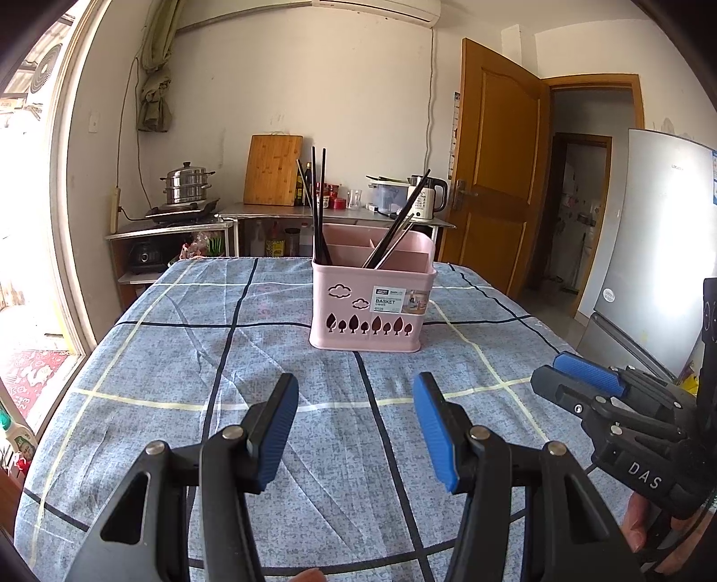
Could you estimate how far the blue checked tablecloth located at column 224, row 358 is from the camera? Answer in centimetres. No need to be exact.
29
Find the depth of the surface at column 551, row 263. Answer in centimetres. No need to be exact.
289
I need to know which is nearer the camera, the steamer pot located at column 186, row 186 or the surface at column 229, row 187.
steamer pot located at column 186, row 186
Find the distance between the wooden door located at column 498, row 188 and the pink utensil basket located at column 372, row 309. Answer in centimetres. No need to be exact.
156
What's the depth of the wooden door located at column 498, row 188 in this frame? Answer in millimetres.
1407
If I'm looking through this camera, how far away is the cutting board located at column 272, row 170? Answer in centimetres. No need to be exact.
140
